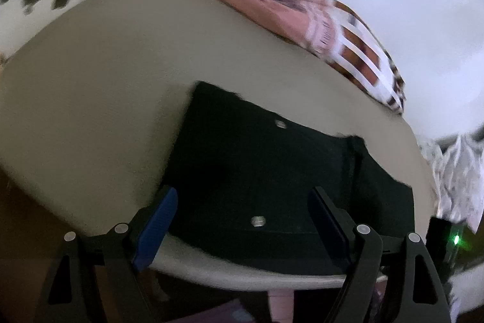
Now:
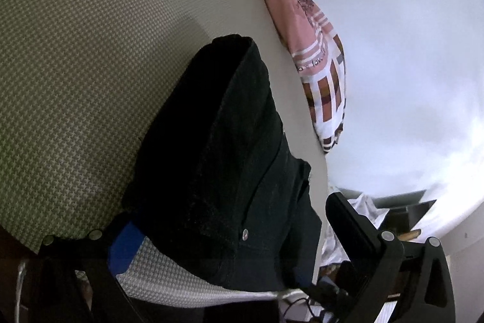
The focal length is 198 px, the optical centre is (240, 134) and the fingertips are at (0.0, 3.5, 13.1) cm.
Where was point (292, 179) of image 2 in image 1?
[334, 158]
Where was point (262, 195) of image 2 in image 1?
[279, 186]
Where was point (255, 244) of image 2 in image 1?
[281, 228]
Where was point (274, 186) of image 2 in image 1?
[297, 174]
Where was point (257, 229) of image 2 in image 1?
[278, 215]
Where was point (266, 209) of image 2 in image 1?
[287, 196]
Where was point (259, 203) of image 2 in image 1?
[276, 193]
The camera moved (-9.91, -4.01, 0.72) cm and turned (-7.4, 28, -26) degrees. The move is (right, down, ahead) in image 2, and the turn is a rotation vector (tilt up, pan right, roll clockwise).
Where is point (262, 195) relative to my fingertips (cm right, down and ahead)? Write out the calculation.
In image 1: (279, 186)
Lens distortion: small
Corrected for the turn = (279, 186) rotated by (7.4, -28, 26) degrees = (161, 151)
Shift in x = 161 - 262 = -101 px
Pixels from centre = 161 - 240 = -79 px
Depth = (focal length * move right - pixels from centre * move ahead) / shift = (198 * (-9.91) - (-79) * 0.72) / (-101) = (-1962.18 - (-56.88)) / (-101) = -1905.3 / (-101) = 18.9 cm
Right of the camera ~ 2.2 cm
Down from the camera ~ 6.0 cm
From the fingertips = (right, down, depth) - fingertips = (2.2, 6.0, 18.9) - (0.0, 3.5, 13.1) = (2.2, 2.5, 5.8) cm
If I closed now, would that point be between the fingertips? no
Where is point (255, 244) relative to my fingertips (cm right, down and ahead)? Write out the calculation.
In image 1: (281, 228)
Lens distortion: noticeable, but triangulation still works here
Corrected for the turn = (281, 228) rotated by (7.4, -28, 26) degrees = (144, 190)
Shift in x = 144 - 255 = -111 px
Pixels from centre = 144 - 240 = -96 px
Depth = (focal length * move right - pixels from centre * move ahead) / shift = (198 * (-9.91) - (-96) * 0.72) / (-111) = (-1962.18 - (-69.12)) / (-111) = -1893.06 / (-111) = 17.1 cm
Right of the camera ~ 1.5 cm
Down from the camera ~ 10.7 cm
From the fingertips = (right, down, depth) - fingertips = (1.5, 10.7, 17.1) - (0.0, 3.5, 13.1) = (1.5, 7.2, 4.0) cm
If I closed now, would that point be between the fingertips? no
